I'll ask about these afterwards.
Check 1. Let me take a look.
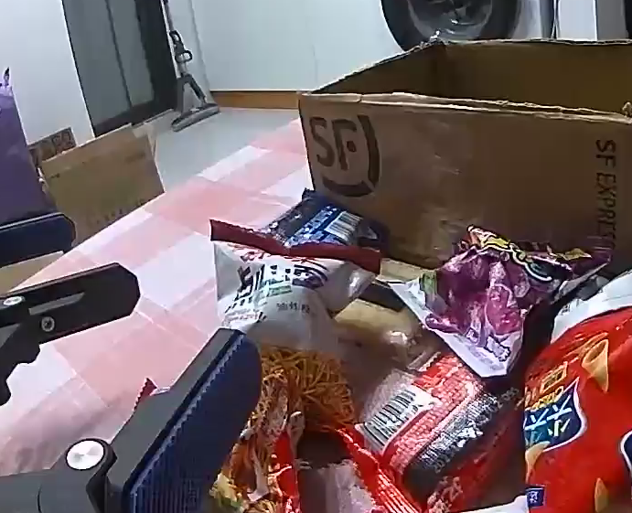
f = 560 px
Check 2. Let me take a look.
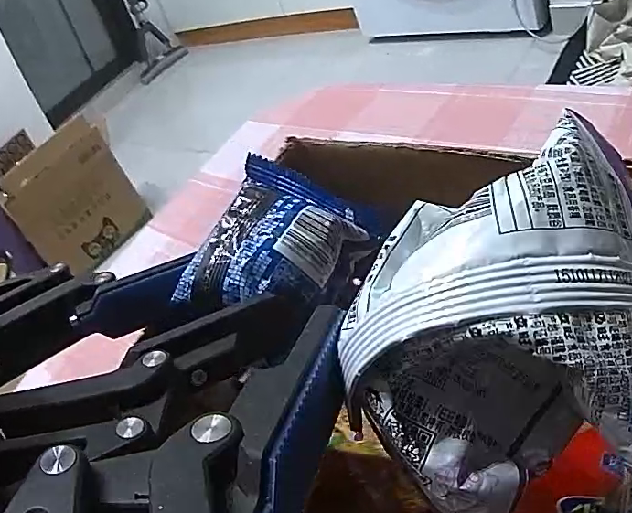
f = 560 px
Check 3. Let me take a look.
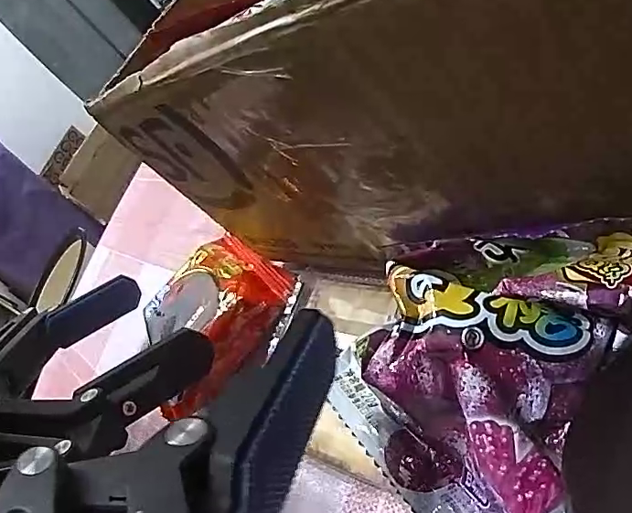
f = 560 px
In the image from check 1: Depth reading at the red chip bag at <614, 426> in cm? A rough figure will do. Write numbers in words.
fifteen centimetres
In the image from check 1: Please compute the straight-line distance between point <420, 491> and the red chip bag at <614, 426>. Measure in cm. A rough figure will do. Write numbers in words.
eight centimetres
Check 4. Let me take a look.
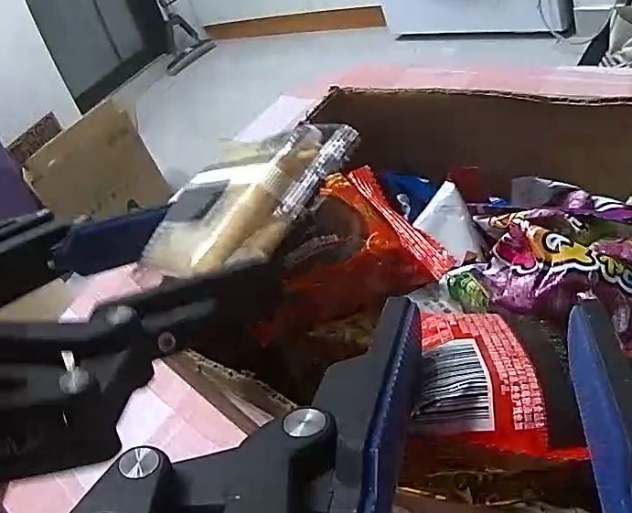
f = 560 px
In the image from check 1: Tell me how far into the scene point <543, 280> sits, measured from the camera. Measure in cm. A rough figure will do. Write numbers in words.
twenty-four centimetres
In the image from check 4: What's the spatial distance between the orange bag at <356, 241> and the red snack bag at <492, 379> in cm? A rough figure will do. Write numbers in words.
ten centimetres
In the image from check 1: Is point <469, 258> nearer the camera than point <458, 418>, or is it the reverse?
point <458, 418>
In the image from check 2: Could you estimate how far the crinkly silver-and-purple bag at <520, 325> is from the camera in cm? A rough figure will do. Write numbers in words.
nine centimetres
